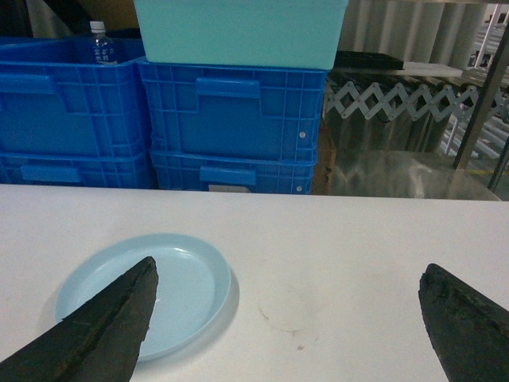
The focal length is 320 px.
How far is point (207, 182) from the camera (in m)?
0.614
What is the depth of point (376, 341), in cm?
32.8
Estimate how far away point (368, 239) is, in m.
0.481
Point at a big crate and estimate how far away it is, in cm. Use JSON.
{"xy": [20, 169], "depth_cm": 58.2}
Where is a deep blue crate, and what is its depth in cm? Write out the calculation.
Pixel: (232, 111)
Opposite edges: (148, 106), (320, 116)
Span in pixels = sqrt((320 - 148)**2 + (116 - 106)**2) = 172 px
True span ~ 30.0 cm
Depth = focal length * true span / span in pixels = 320 * 30.0 / 172 = 55.8 cm
